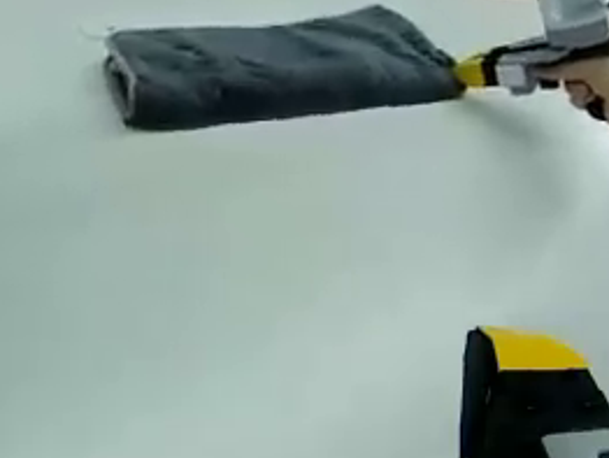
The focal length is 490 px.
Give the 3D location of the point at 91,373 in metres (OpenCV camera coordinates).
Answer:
(-0.083, 0.063, 0.186)

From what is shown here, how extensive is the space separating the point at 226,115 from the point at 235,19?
29.7cm

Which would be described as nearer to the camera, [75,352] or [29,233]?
[75,352]

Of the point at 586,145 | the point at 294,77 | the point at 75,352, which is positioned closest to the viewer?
the point at 75,352

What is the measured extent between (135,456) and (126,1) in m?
0.629

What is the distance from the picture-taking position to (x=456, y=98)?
1.637ft

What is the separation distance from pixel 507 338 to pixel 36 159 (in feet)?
0.963

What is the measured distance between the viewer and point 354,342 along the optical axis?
231 mm

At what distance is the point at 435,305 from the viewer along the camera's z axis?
0.848 feet

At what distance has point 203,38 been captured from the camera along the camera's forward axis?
412mm

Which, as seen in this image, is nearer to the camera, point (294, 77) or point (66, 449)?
point (66, 449)

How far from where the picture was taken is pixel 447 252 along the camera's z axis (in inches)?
11.60

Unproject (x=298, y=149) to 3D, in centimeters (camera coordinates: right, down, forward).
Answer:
(-0.4, -5.7, 36.0)

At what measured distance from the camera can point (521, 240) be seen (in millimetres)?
317

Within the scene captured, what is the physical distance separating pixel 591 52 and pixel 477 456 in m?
0.412

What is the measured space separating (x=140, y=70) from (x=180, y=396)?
0.250 metres

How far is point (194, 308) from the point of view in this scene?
227mm

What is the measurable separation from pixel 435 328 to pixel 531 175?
21.2 centimetres

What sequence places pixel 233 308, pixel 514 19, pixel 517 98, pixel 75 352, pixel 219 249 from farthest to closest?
pixel 514 19
pixel 517 98
pixel 219 249
pixel 233 308
pixel 75 352

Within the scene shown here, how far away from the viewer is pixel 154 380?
0.192 metres

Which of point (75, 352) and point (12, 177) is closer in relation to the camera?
point (75, 352)

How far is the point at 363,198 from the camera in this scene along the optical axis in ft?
1.062

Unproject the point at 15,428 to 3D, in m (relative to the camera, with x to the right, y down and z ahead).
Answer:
(-0.102, 0.083, 0.155)
